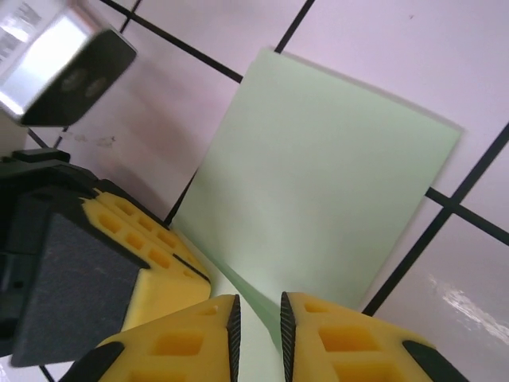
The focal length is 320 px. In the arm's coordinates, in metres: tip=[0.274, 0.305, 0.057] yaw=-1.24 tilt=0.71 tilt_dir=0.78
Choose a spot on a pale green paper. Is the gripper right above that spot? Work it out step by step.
Pale green paper: pixel (319, 169)
Going straight down, the gripper lands at: (297, 290)
Error right in the picture ≈ 0.012 m
Error up in the picture ≈ 0.052 m
Picture right, in the arm's axes = (cos(yaw), sin(yaw)) = (cos(-1.24), sin(-1.24)) = (0.325, -0.946)
Picture up, in the arm's axes = (-sin(yaw), cos(yaw)) = (0.946, 0.325)
Move = error right * picture right + error up * picture up = 0.012 * (0.325, -0.946) + 0.052 * (0.946, 0.325) = (0.053, 0.006) m
Target = tip + move = (0.274, 0.305) + (0.053, 0.006) = (0.327, 0.311) m
Distance to move = sqrt(0.053^2 + 0.006^2) = 0.053 m
Lined up (within 0.02 m)? 0.053 >= 0.02, so no
